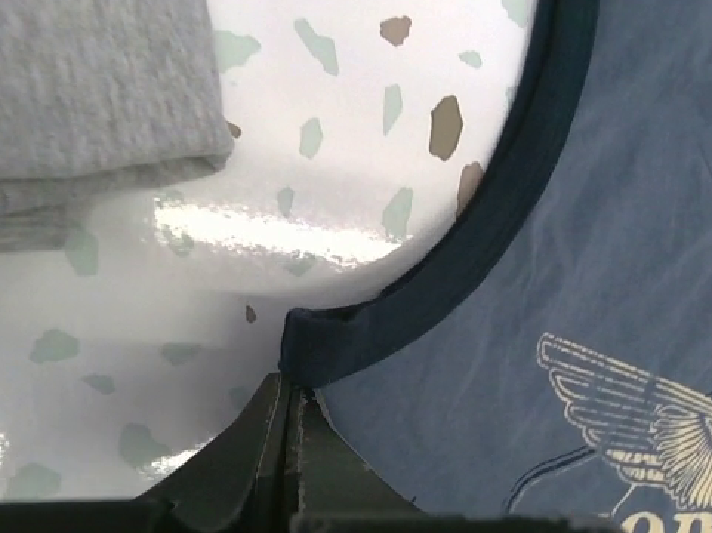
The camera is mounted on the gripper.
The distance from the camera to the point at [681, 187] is 232mm.
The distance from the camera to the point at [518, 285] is 206mm.
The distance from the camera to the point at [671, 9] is 223mm.
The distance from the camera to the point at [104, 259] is 152mm.
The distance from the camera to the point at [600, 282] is 219mm.
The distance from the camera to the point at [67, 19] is 125mm.
